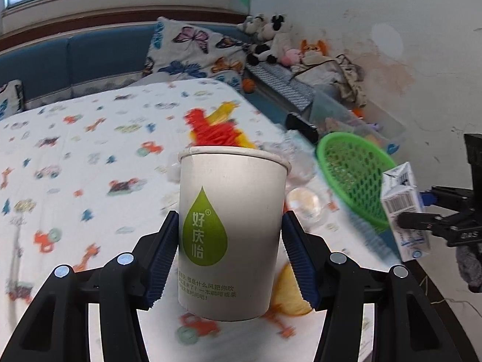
sensor-to-green basket @ 353,164 distance: 54.5 cm
breadth of the paper cup: 4.8 cm
the paper cup distance from viewpoint: 9.5 cm
